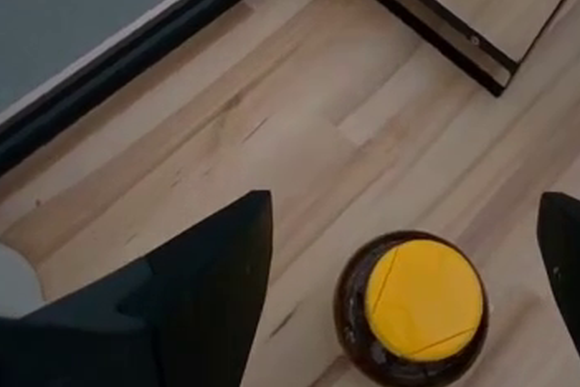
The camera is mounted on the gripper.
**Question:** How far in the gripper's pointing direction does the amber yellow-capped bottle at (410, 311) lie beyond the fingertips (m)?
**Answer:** 0.077

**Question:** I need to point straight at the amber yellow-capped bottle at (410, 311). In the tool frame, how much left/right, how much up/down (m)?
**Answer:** 0.007 to the right, 0.084 down

